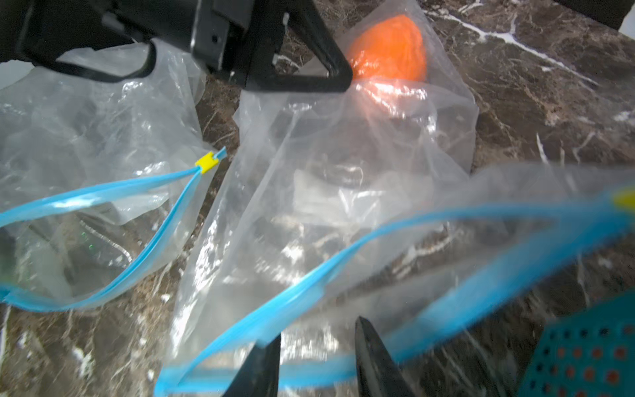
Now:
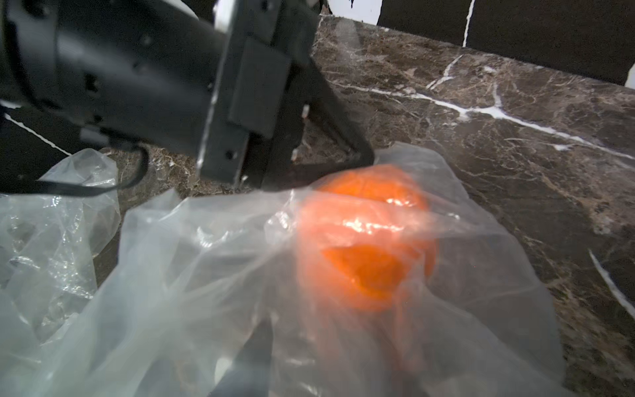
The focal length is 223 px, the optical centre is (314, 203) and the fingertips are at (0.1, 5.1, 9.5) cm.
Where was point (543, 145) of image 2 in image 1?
[534, 66]
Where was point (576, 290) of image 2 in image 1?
[520, 153]
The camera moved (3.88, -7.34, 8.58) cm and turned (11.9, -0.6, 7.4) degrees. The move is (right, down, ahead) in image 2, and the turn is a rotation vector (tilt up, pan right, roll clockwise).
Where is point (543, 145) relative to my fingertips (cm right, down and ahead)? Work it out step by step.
In image 1: (534, 66)
Lens distortion: small, but non-square pixels can throw off triangulation
Depth: about 18.3 cm
Right of the camera: about 18.9 cm
Down from the camera: about -4.5 cm
From the fingertips = (right, down, depth) - fingertips = (18.9, -4.5, 18.3) - (0.1, 5.1, 9.5) = (18.8, -9.6, 8.8) cm
Between the fingers? no
